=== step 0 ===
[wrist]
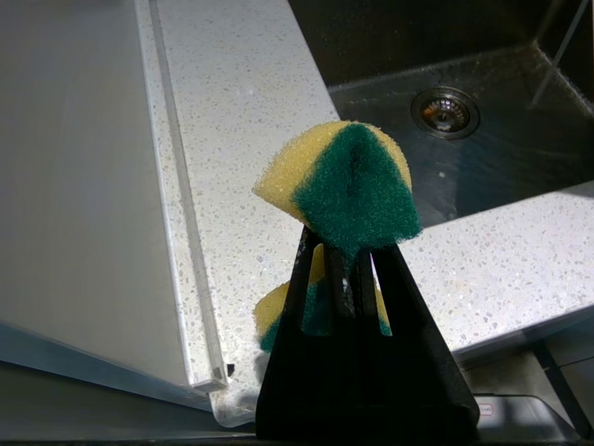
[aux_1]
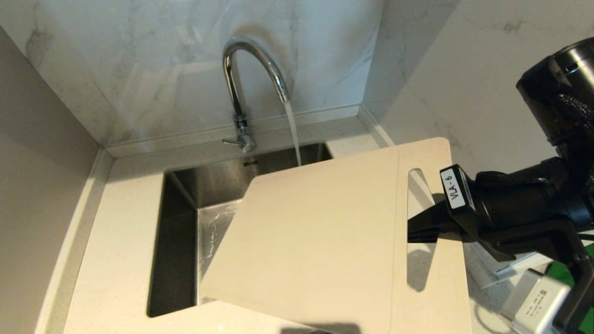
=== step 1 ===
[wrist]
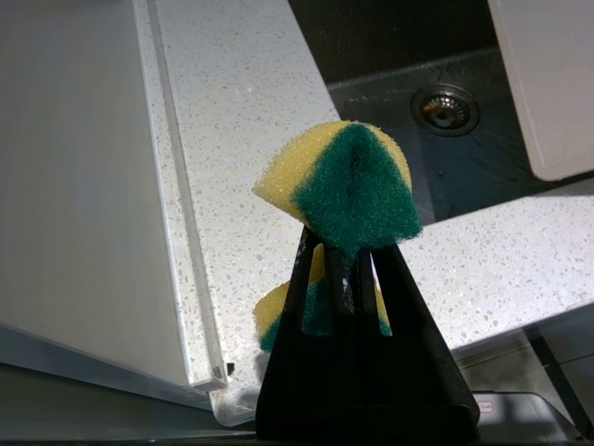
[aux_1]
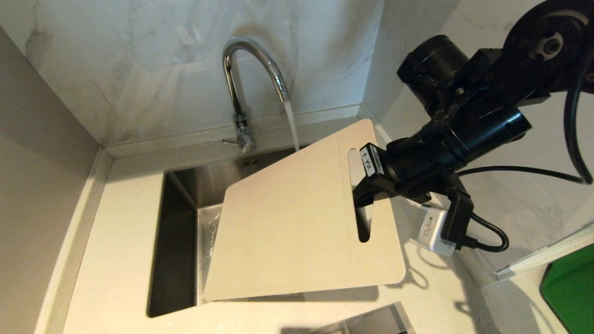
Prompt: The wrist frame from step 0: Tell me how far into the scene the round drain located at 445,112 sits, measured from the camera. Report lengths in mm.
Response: 693 millimetres.

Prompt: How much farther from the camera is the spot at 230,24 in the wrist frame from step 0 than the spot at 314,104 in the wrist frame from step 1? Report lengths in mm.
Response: 71 millimetres.

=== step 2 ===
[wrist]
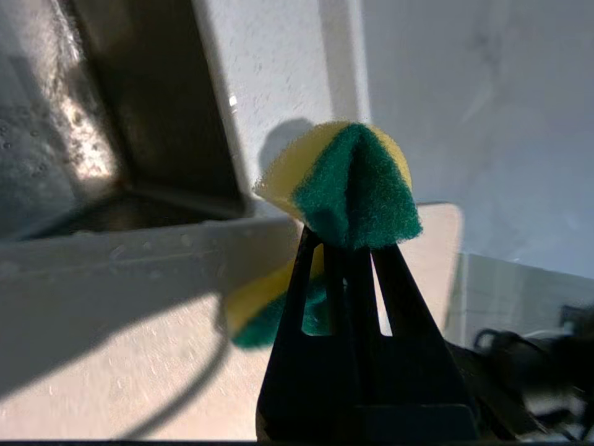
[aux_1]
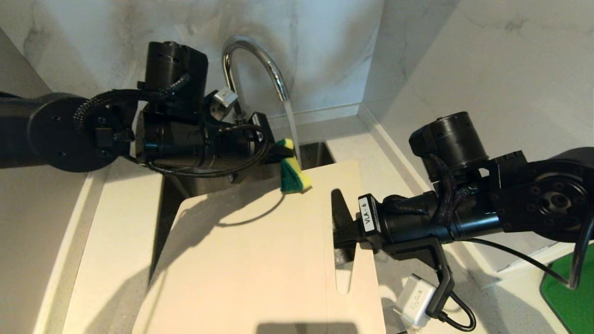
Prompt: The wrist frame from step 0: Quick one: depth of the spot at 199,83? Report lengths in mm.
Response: 437 millimetres.

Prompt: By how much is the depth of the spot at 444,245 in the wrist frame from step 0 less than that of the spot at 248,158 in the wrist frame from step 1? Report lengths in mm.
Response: 57 millimetres.

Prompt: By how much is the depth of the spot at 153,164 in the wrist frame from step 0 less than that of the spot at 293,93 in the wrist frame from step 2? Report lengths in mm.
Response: 128 millimetres.

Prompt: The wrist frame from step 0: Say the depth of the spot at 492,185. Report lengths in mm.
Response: 619 millimetres.

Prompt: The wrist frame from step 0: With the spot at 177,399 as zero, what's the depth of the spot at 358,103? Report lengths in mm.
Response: 443 millimetres.

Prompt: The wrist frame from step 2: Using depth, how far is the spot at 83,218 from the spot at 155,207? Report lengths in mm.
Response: 89 millimetres.

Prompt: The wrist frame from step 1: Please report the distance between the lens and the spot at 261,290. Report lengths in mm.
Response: 310 millimetres.

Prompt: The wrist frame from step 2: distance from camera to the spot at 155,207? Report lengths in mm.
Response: 500 millimetres.

